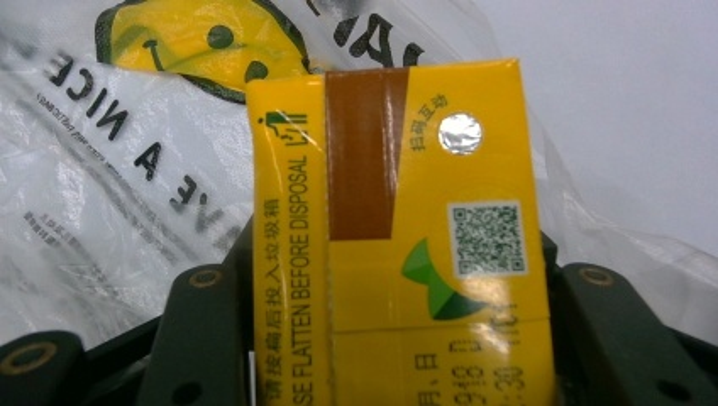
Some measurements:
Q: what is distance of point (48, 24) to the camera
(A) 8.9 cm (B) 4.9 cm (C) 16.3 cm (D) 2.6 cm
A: (C)
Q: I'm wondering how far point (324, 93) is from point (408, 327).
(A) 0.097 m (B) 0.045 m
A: (B)
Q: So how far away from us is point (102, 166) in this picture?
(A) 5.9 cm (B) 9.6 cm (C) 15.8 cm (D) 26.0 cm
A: (C)
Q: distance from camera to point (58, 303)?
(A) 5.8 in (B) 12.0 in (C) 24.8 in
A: (A)
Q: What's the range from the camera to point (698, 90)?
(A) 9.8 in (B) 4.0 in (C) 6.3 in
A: (C)
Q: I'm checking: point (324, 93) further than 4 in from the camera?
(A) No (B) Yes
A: (A)
